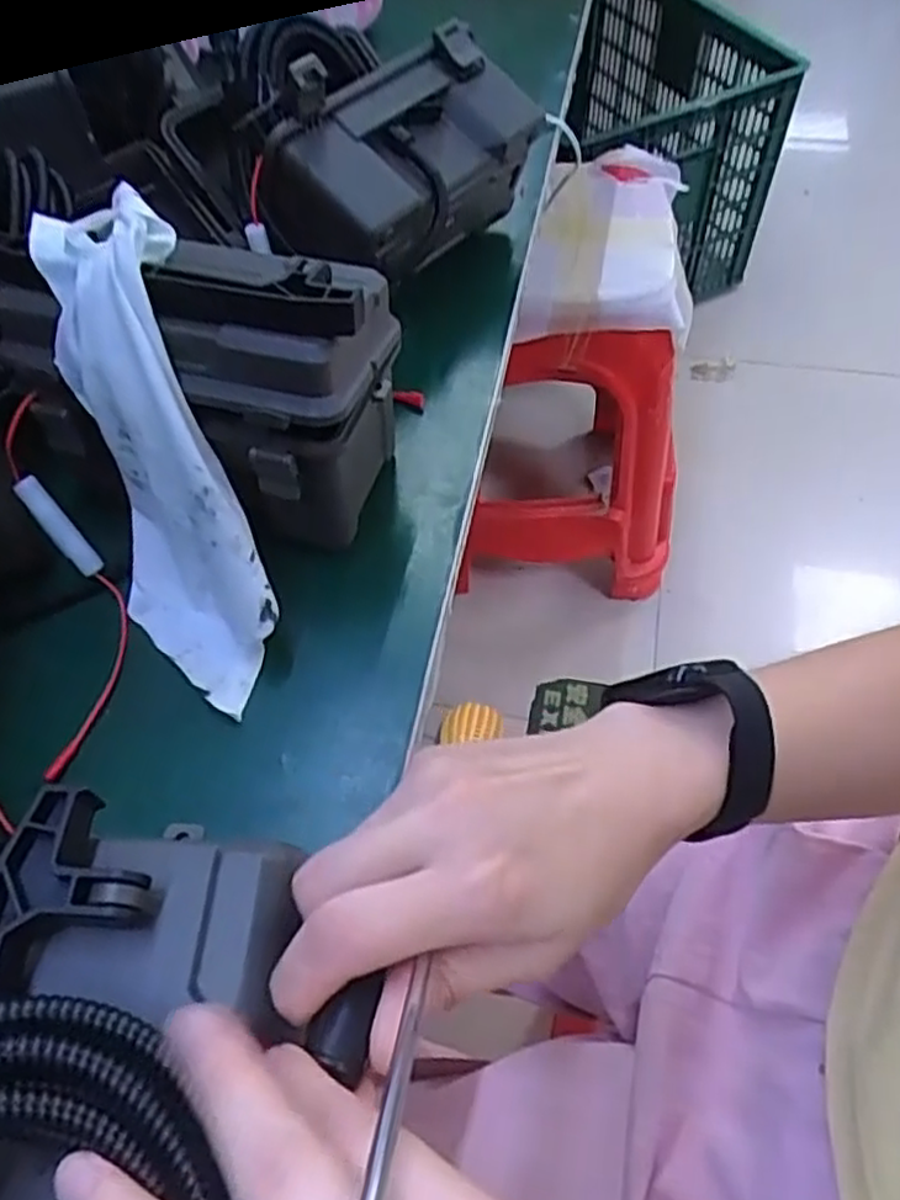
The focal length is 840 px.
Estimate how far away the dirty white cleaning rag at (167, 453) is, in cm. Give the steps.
Edge pixels: (90, 213), (233, 720)
Real size ~ 25.4 cm
Apparent size = sqrt((233 - 90)**2 + (720 - 213)**2) = 527 px
Distance = focal length * real size / apparent size = 840 * 25.4 / 527 = 40.5 cm
